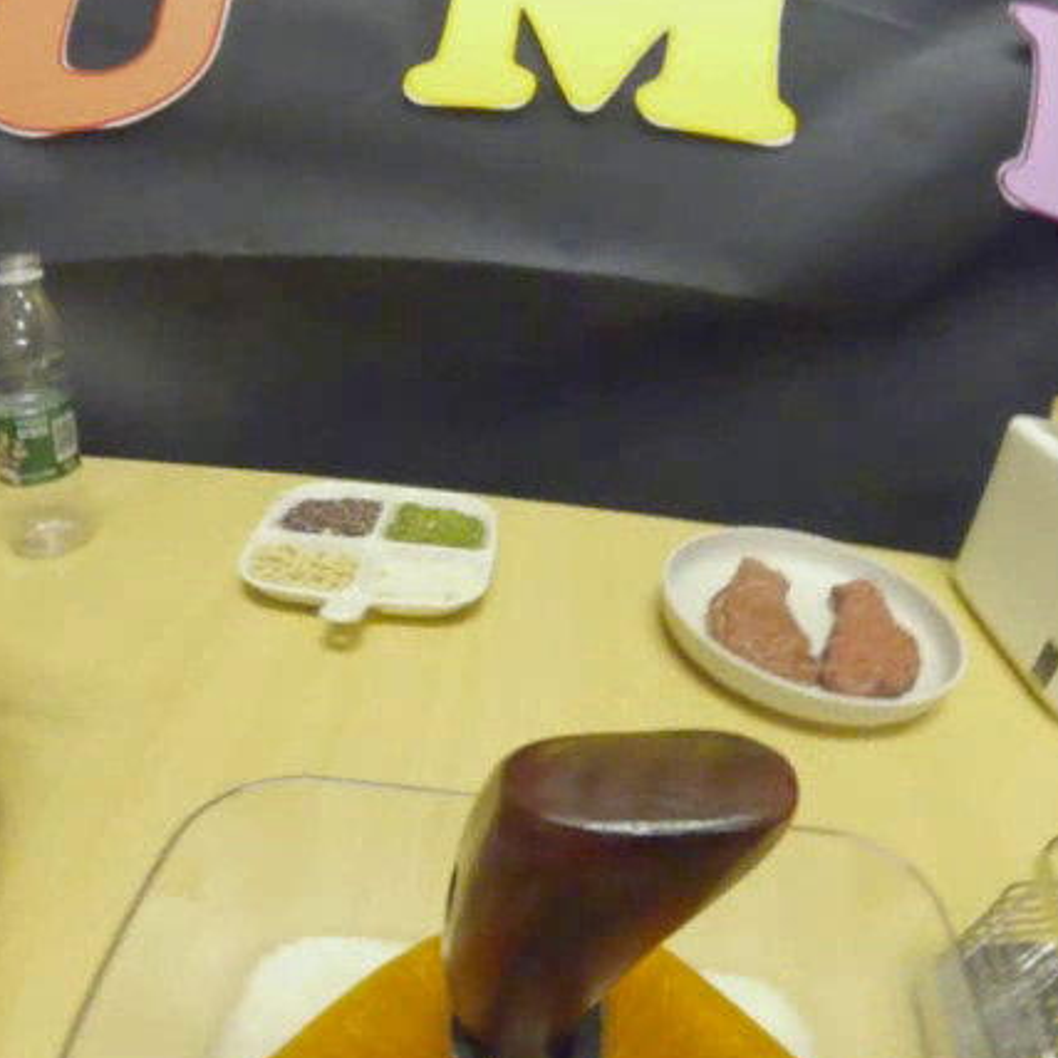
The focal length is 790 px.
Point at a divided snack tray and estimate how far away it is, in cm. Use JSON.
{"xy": [318, 558], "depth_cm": 51.1}
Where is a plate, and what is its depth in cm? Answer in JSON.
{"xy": [813, 566], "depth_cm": 56.2}
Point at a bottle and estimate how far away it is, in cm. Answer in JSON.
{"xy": [33, 422], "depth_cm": 43.3}
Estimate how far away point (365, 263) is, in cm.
64.6
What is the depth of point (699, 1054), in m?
0.094
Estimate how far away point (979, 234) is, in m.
0.596
